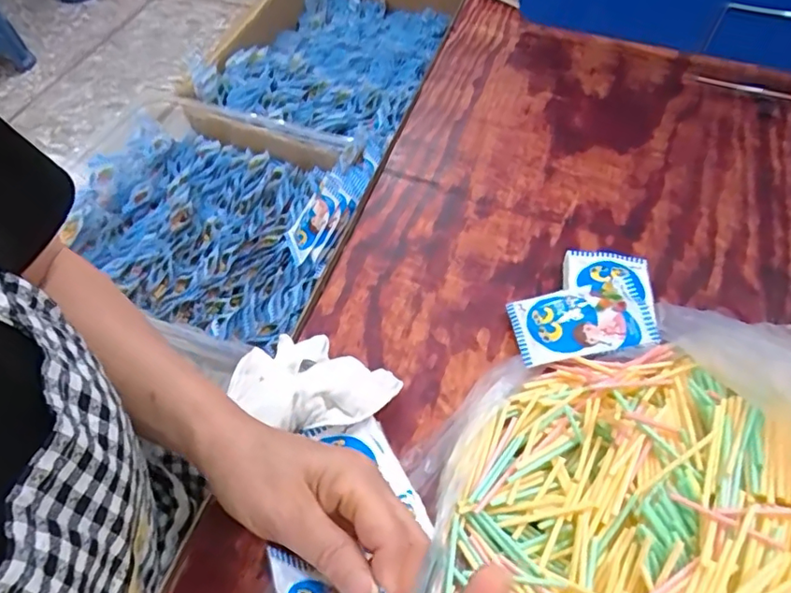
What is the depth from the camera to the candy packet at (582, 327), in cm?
45.8
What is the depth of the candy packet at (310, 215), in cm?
68.3
